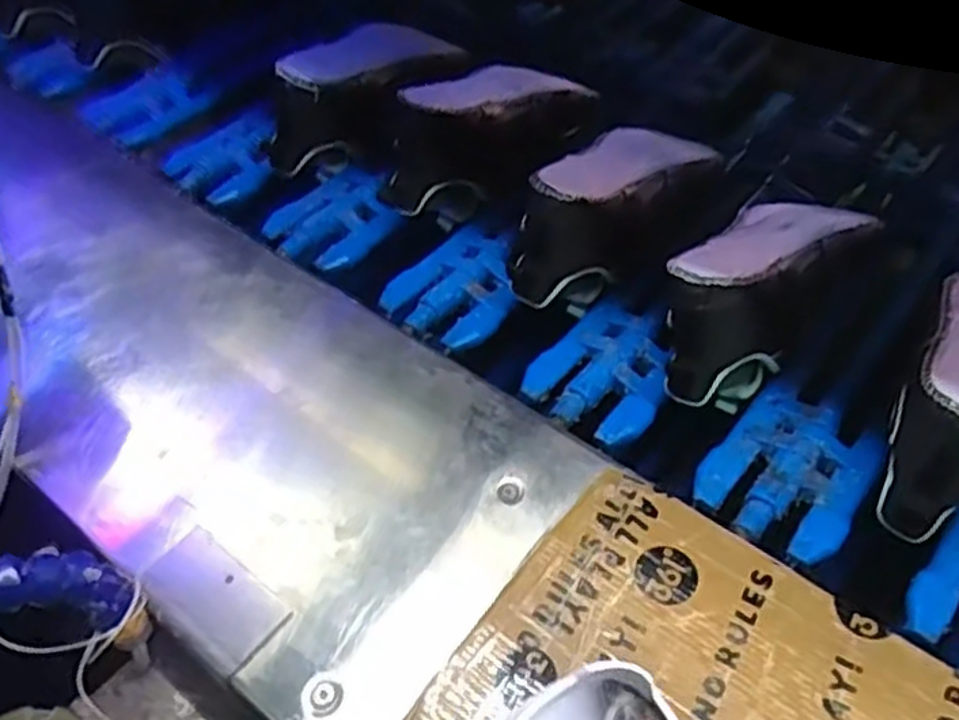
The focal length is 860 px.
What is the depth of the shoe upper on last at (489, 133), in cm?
71.6
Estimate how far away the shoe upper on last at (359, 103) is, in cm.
76.2
